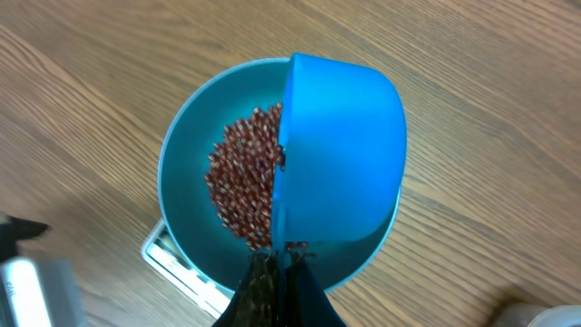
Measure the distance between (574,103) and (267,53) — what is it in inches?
12.74

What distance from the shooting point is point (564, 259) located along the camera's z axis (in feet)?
0.94

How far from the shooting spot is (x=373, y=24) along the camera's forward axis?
1.042 ft

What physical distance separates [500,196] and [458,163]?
0.05 metres

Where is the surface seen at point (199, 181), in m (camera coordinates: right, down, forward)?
(-0.074, 0.016, 0.247)

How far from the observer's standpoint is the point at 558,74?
12.04 inches

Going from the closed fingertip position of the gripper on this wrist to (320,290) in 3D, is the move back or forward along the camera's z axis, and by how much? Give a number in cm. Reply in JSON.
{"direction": "back", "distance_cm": 2.5}

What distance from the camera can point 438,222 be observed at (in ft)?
0.97

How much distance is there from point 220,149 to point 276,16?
169 millimetres

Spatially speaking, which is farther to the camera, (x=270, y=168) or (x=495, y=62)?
(x=495, y=62)

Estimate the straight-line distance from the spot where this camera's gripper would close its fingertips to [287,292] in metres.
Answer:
0.02

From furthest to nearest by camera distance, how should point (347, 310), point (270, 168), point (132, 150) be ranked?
point (132, 150), point (347, 310), point (270, 168)

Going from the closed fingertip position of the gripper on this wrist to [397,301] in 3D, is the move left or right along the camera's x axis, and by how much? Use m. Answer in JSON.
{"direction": "right", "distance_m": 0.108}

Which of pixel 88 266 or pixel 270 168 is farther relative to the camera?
pixel 88 266

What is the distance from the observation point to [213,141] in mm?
255

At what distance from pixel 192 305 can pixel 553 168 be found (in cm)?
39.0

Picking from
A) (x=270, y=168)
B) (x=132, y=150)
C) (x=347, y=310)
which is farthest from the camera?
(x=132, y=150)

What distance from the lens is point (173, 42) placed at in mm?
322

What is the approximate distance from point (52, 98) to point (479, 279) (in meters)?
0.48

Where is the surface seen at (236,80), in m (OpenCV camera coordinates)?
(-0.039, -0.061, 0.221)

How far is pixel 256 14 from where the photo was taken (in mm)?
323

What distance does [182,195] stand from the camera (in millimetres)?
227

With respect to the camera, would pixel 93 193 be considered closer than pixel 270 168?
No

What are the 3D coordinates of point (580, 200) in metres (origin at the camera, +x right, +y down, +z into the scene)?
(0.292, 0.038, 0.292)

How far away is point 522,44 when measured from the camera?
1.018 feet

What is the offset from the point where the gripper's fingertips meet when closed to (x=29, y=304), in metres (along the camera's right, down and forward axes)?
(-0.096, 0.018, 0.014)

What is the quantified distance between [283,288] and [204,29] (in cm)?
31.7
